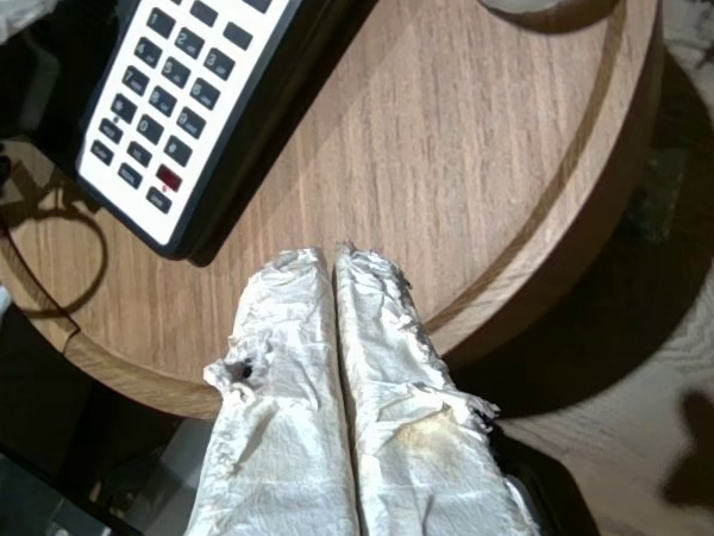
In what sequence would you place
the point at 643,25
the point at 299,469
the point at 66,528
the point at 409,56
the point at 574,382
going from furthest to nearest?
the point at 574,382, the point at 66,528, the point at 409,56, the point at 643,25, the point at 299,469

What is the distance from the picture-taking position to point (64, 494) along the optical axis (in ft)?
1.878

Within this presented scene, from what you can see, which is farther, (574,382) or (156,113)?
(574,382)

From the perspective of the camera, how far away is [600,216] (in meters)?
0.351

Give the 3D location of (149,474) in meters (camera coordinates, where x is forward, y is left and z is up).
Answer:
(0.807, 0.228, -0.226)

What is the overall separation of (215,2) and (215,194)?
87 mm

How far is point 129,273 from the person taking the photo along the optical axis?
42.0cm

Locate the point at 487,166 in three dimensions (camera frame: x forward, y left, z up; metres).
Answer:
(0.351, -0.056, 0.044)

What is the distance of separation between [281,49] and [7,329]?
593mm

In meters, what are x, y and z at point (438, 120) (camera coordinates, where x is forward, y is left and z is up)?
(0.360, -0.035, 0.066)

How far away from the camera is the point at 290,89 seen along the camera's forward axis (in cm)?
36.2

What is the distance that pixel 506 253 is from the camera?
0.345m

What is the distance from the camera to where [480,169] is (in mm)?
352

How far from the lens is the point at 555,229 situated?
0.334m

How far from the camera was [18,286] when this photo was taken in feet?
1.460

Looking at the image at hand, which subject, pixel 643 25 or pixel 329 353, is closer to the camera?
pixel 329 353

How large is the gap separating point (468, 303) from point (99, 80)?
0.215 metres

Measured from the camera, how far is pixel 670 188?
864mm

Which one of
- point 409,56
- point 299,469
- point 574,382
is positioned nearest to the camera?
point 299,469

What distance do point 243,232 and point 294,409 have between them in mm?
312

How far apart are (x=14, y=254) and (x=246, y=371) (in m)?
0.408

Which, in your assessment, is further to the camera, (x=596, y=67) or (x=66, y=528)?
(x=66, y=528)

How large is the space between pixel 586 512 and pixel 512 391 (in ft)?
0.522
